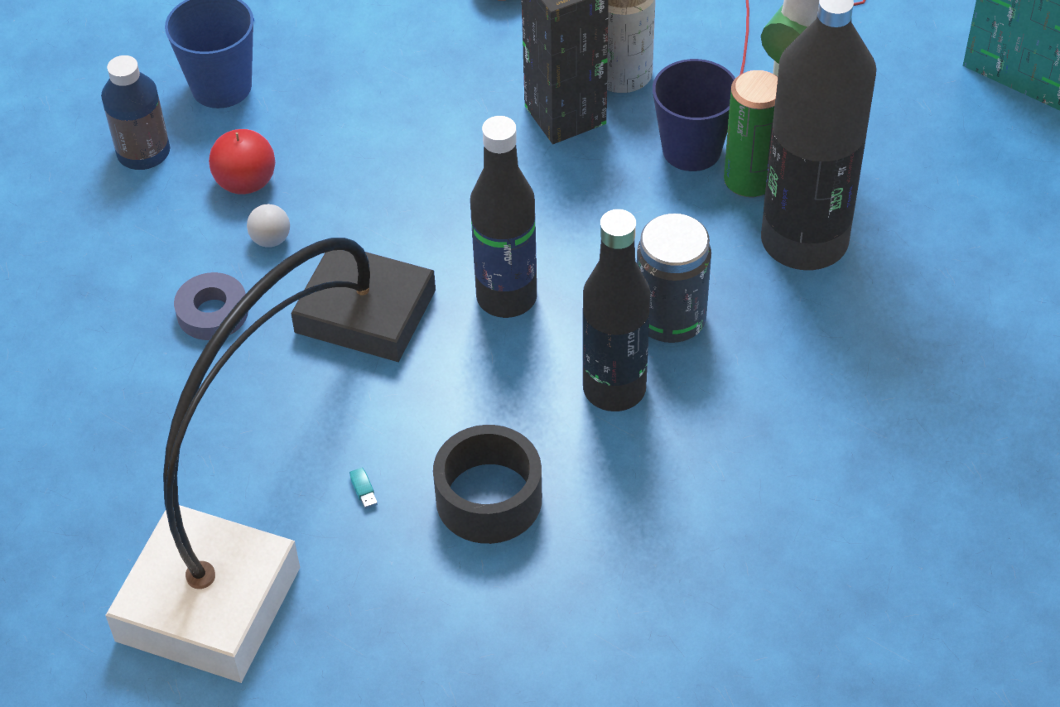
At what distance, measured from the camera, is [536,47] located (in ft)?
6.620

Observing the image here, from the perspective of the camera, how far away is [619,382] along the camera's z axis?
1838 mm

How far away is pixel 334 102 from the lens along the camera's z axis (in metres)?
2.132

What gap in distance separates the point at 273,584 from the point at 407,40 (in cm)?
72.2

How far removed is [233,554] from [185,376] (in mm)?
247

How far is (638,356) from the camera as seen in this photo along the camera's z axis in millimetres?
1819

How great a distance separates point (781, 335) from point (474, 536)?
0.372m

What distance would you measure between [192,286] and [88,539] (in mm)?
287

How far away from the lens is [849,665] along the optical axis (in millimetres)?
1703

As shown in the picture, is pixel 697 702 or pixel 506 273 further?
pixel 506 273

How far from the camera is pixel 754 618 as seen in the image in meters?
1.733

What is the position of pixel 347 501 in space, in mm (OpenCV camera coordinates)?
(-166, 134, 1816)

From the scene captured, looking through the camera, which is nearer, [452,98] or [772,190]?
[772,190]

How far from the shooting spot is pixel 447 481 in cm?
180.7

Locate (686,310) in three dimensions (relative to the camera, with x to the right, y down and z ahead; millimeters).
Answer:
(147, -41, 1879)

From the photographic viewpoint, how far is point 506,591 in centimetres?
175.4

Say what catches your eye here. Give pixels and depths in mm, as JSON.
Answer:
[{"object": "cup", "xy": [692, 112], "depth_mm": 2078}, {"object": "bottle", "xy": [817, 141], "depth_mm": 1832}]

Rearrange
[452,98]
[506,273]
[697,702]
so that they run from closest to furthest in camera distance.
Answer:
[697,702]
[506,273]
[452,98]
